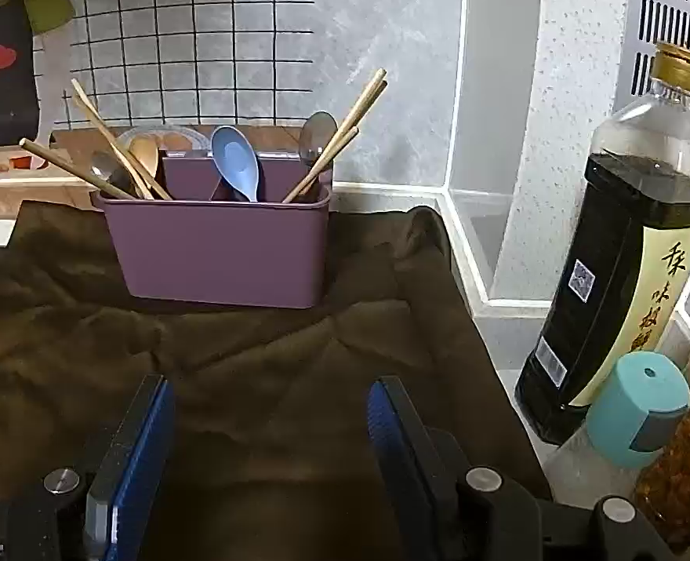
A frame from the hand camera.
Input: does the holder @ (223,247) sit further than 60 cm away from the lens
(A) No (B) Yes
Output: A
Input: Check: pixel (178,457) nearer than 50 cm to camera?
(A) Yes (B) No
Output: A
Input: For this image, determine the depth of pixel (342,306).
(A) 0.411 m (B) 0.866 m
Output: A
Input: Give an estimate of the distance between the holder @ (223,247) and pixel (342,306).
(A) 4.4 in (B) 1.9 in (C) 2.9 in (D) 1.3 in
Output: A
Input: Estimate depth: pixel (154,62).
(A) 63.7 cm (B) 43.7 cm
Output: B
